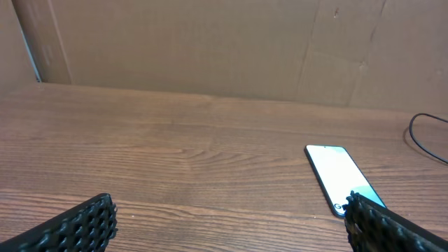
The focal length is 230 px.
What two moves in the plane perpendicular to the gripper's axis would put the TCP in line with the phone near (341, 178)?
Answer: Right by 18.2 centimetres, then down by 15.6 centimetres.
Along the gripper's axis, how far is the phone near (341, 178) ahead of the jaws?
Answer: 21.1 centimetres.
